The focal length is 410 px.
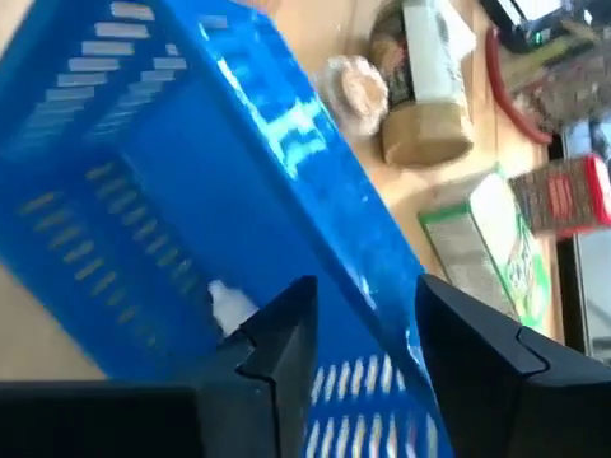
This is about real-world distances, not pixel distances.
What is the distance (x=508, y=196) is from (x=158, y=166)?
25.3cm

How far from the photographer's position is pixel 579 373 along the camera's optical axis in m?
0.055

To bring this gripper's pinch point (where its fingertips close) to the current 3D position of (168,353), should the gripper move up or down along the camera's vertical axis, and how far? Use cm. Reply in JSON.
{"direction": "down", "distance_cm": 3.0}

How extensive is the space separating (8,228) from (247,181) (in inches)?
3.03

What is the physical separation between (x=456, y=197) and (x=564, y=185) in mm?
159

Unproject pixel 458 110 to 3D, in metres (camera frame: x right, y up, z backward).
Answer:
(0.094, 0.073, -0.246)

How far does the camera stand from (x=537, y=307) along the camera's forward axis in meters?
0.300

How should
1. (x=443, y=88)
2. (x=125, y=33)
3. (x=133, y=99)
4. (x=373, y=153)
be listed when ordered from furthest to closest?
(x=373, y=153)
(x=443, y=88)
(x=133, y=99)
(x=125, y=33)

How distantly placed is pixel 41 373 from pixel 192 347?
5.1 centimetres

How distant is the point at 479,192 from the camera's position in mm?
276

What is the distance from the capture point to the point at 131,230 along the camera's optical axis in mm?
165

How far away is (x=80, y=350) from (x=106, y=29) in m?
0.105

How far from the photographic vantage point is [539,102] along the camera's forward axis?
1.469 feet

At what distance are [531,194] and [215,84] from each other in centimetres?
38.8

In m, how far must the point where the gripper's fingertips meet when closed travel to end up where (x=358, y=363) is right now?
0.053

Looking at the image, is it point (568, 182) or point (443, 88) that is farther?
point (568, 182)

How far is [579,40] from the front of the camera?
0.397m

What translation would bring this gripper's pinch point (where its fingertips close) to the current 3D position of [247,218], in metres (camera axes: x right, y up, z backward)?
(-0.040, 0.022, -0.051)

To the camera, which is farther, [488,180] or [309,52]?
[488,180]

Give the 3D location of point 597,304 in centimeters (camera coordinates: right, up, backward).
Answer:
(220.0, -57.2, -294.2)

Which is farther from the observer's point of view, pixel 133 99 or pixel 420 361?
pixel 133 99

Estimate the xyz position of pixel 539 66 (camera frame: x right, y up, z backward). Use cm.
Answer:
(25.1, 17.4, -42.3)

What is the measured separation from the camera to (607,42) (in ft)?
1.250

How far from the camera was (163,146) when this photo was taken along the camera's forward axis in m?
0.155

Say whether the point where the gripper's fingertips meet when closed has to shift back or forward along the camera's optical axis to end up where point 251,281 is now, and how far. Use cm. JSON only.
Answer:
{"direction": "forward", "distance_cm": 6.7}

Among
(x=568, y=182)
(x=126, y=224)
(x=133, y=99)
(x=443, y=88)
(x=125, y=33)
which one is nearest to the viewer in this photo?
(x=125, y=33)

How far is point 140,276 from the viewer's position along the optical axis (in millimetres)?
164
